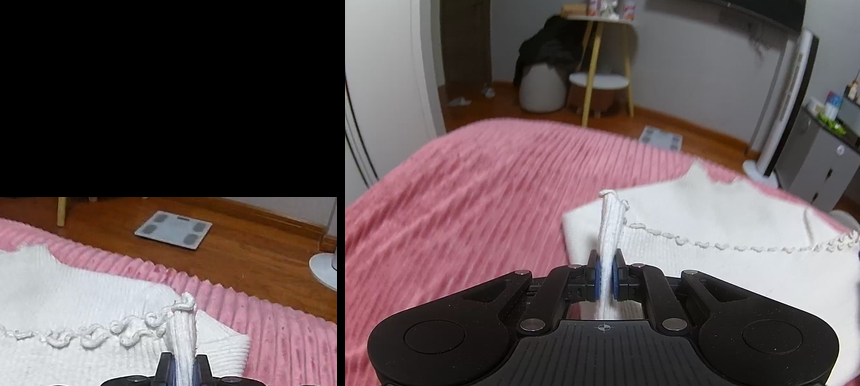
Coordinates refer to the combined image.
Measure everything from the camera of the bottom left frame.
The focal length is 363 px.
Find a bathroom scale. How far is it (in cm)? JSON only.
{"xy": [173, 231], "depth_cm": 151.3}
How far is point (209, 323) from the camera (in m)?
0.269
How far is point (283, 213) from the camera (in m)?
1.622
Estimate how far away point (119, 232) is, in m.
1.495
